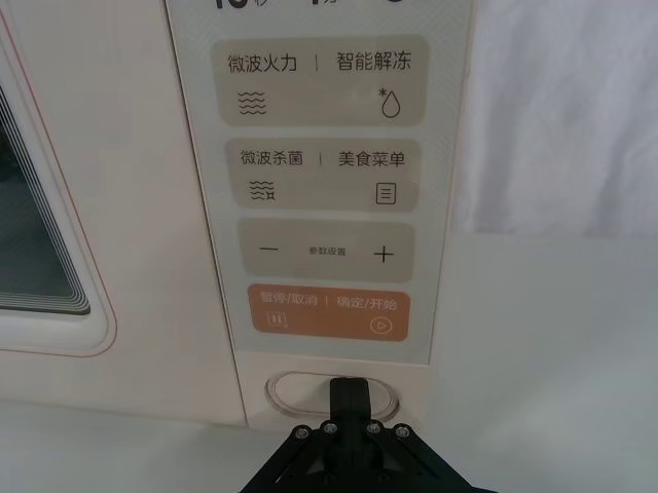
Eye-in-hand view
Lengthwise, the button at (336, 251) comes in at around 5.8 cm.
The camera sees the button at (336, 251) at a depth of 13.5 cm.
